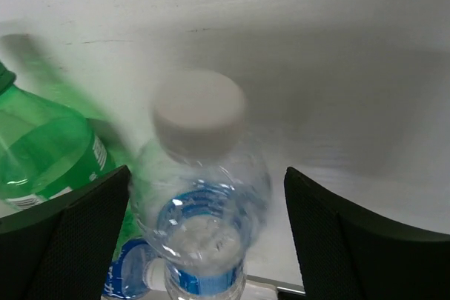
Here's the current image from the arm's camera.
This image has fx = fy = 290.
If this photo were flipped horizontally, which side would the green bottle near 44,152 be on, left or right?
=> right
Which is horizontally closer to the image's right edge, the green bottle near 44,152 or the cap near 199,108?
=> the cap
